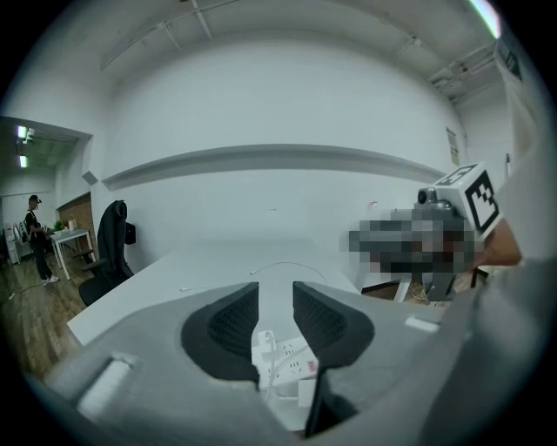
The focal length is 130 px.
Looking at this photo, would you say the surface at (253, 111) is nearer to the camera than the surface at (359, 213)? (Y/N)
Y
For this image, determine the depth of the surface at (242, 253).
31.9 in
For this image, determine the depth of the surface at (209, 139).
34.7 in
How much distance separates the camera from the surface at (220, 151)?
38.4 in
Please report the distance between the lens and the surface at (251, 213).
44.5 in
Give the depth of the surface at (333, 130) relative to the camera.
33.7 in
